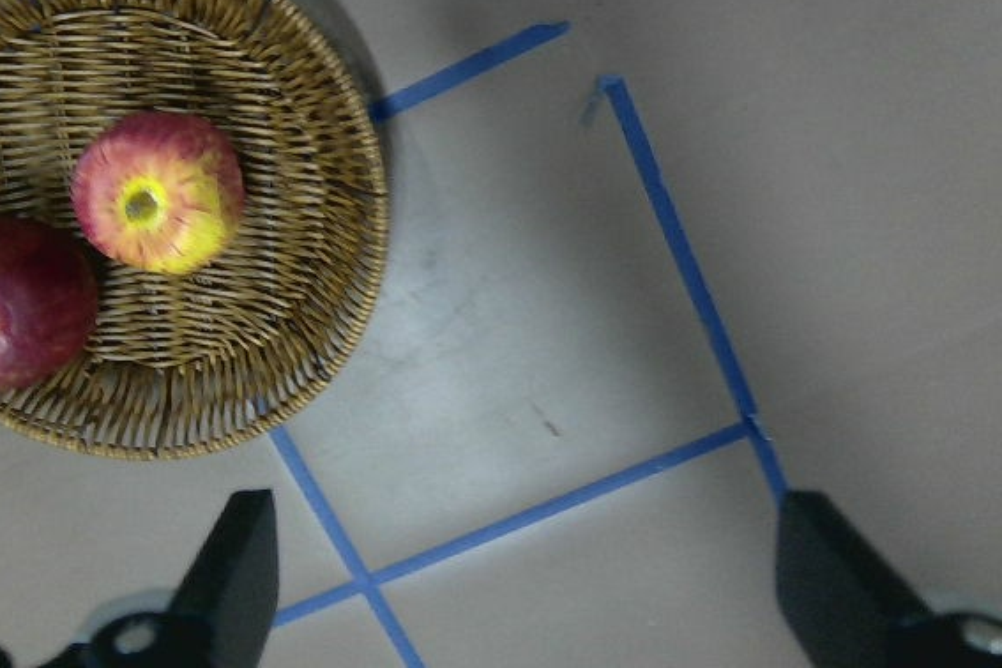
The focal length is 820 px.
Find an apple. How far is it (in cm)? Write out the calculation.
Position in the image: (156, 182)
Edges: (72, 176), (243, 205)
Span in the image = √((243 − 72)² + (205 − 176)²) = 173 px
Physical span ≈ 7.0 cm
Distance from the camera = focal length × physical span / span in the image = 820 × 7.0 / 173 = 33.2 cm
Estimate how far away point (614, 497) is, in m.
0.454
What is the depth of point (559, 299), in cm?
42.3
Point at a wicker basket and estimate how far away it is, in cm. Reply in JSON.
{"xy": [50, 27], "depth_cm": 38.0}
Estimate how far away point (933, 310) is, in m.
0.428
